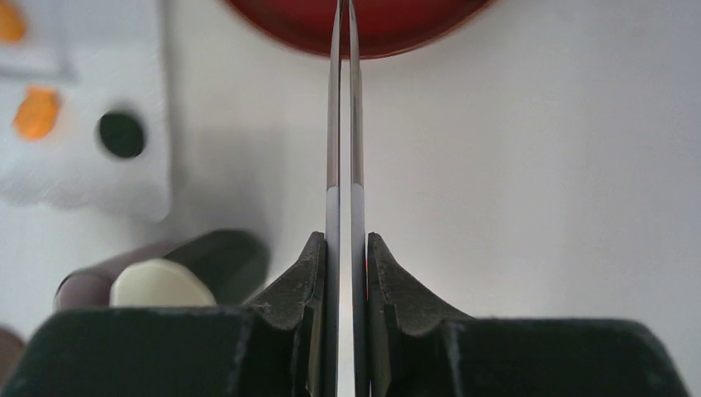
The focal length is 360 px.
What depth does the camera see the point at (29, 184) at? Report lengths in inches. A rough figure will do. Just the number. 15
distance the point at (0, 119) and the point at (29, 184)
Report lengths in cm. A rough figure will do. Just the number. 7
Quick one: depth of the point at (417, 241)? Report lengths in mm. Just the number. 308
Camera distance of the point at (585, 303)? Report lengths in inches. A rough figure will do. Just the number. 11
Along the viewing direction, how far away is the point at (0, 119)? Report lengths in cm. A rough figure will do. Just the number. 36
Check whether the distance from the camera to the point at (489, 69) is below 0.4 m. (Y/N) Y
